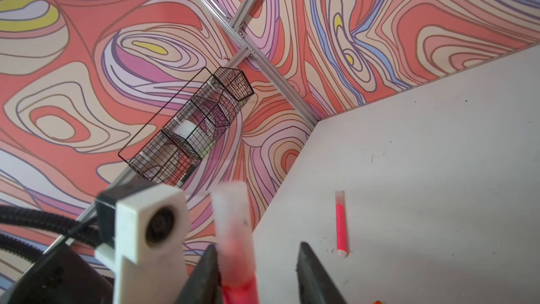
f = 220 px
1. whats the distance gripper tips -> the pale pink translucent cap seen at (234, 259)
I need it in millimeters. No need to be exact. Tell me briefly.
Straight-line range from the fingertips to the pale pink translucent cap seen at (234, 259): 12mm.
